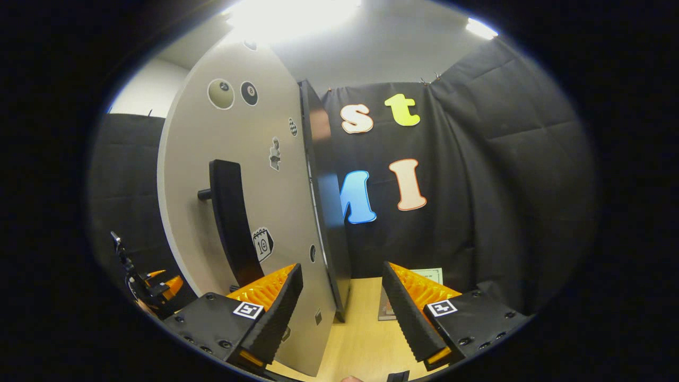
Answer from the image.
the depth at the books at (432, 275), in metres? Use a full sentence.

The range from the camera to the books at (432, 275) is 0.487 metres.

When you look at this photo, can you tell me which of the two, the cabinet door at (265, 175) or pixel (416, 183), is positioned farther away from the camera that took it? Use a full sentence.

Looking at the cabinet door at (265, 175) and pixel (416, 183), the one further back is pixel (416, 183).

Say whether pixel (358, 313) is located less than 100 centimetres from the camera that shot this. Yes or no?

yes

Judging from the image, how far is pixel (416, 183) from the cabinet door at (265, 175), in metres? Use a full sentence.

From pixel (416, 183) to the cabinet door at (265, 175) it is 0.772 metres.

